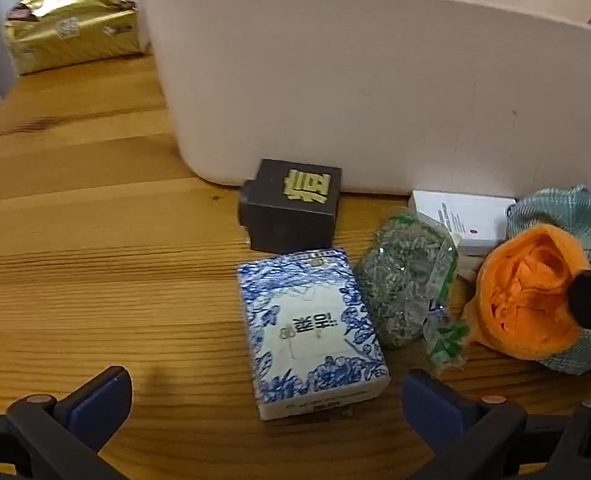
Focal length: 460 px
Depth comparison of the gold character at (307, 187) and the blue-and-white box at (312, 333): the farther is the gold character.
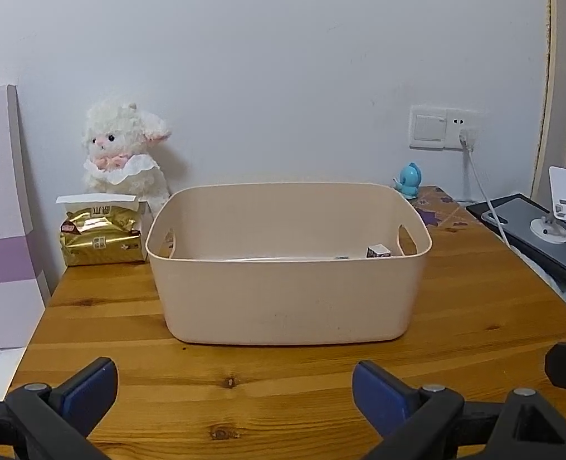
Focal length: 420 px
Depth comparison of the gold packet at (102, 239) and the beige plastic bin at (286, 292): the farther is the gold packet.
